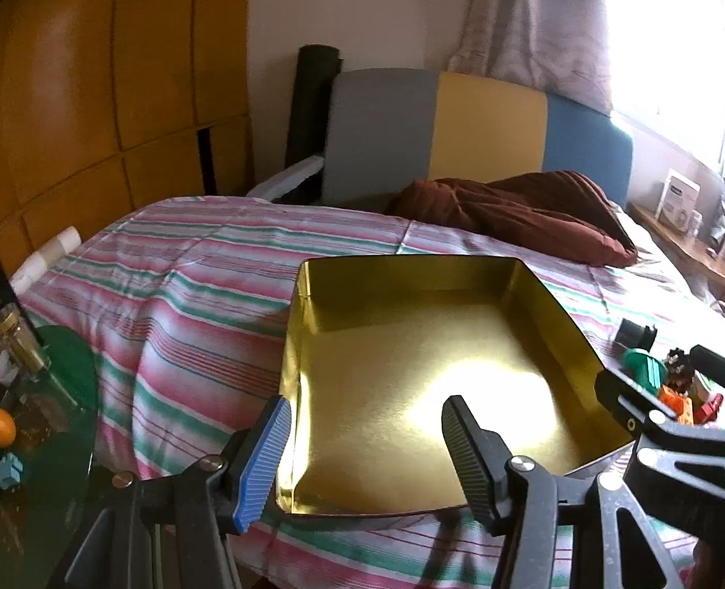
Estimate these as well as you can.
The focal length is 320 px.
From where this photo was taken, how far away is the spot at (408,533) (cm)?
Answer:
17.5 centimetres
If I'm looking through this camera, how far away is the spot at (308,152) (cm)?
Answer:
116.1 centimetres
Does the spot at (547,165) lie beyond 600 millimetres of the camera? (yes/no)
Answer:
Yes
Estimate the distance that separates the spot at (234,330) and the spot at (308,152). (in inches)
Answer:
40.0 inches
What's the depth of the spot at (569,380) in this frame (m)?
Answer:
0.274 metres
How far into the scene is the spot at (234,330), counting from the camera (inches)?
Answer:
13.5 inches
